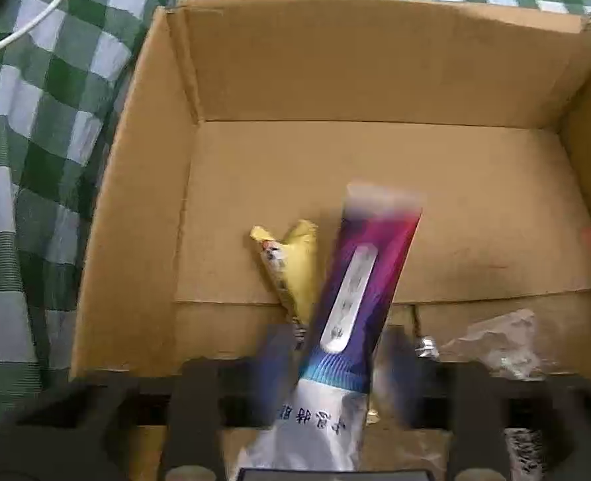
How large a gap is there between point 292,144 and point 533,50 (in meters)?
0.168

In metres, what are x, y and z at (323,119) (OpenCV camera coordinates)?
(0.019, -0.082, 0.328)

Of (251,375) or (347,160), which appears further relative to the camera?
(347,160)

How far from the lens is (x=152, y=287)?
0.234m

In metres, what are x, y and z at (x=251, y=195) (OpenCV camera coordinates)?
(-0.027, -0.027, 0.303)

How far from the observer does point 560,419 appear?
70 mm

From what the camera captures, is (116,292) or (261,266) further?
(261,266)

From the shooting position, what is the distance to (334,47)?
0.900 feet

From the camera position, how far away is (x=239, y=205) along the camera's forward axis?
29.9 centimetres

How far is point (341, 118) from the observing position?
0.326m

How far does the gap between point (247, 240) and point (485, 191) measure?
0.508 feet

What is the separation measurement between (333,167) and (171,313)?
13.6 cm

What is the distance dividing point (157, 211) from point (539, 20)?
24.3 centimetres

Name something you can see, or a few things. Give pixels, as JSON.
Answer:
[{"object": "purple stick packet", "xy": [362, 295]}]

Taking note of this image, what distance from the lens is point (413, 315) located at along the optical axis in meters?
0.268

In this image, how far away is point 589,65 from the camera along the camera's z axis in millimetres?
264

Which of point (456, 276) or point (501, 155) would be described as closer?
point (456, 276)

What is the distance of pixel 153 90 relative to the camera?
0.237 m
